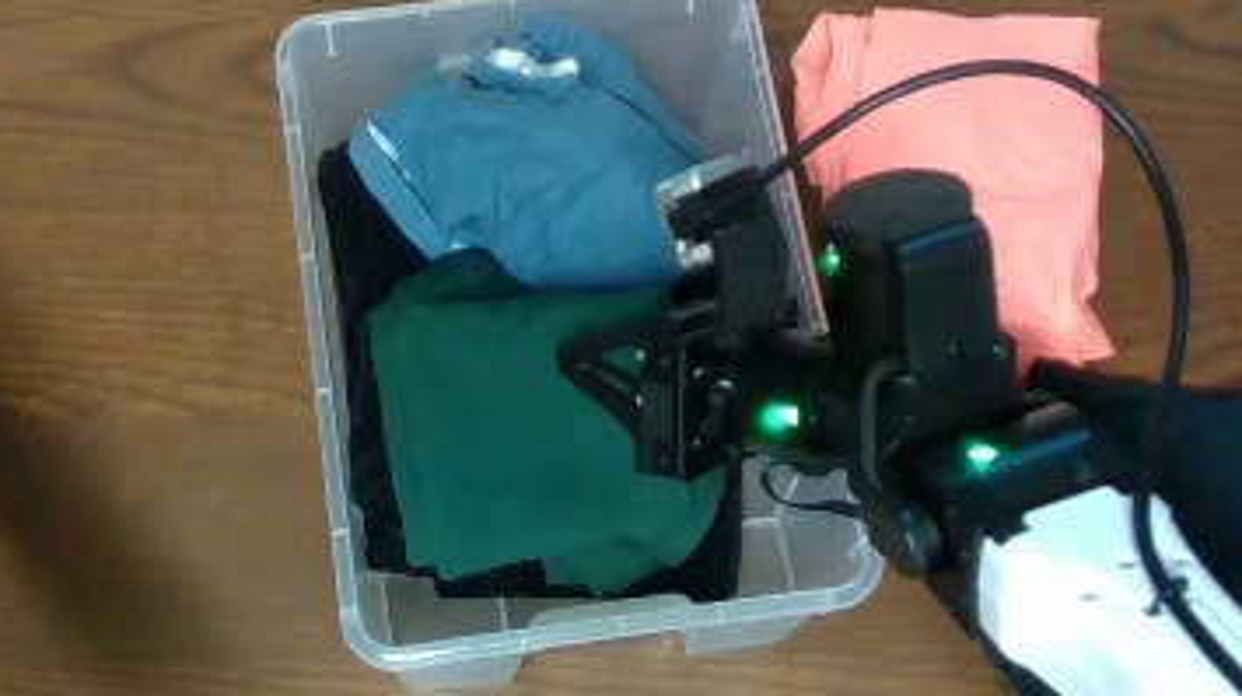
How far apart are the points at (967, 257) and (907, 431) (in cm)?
7.2
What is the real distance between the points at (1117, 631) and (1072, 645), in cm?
2.2
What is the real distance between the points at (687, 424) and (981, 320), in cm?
13.8
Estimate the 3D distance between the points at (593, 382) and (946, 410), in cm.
19.4
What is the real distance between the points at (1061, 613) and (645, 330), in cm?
24.8
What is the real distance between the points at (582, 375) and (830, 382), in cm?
14.0
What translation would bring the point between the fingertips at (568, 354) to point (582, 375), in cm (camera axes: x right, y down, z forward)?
0.6, 1.1, -1.1
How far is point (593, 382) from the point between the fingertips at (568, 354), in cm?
2.4
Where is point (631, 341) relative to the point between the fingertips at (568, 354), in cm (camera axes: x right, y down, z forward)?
2.6, -0.2, -4.9
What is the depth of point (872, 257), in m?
0.604
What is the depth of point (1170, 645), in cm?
50.7
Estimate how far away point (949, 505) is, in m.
0.575
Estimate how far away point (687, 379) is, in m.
0.686
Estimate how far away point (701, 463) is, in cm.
71.0
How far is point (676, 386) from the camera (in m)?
0.683
